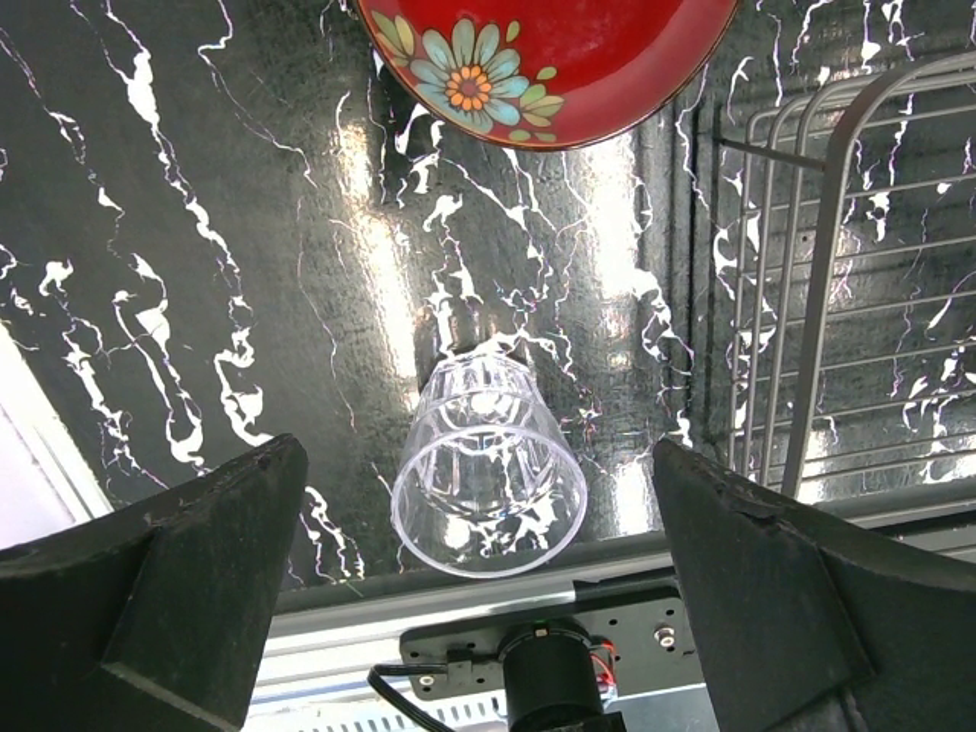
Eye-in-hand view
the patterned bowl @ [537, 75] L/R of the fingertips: right
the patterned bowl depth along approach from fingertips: 17.6 cm
